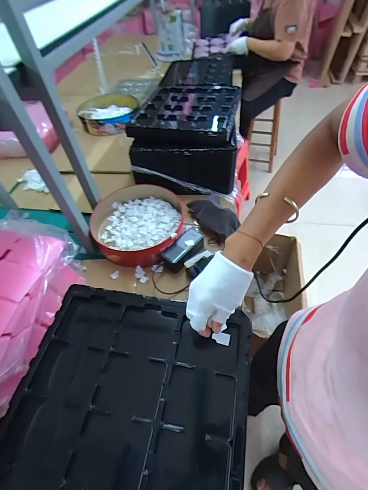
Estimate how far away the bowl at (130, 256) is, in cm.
82.8
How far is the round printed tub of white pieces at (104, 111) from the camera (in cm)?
130.9
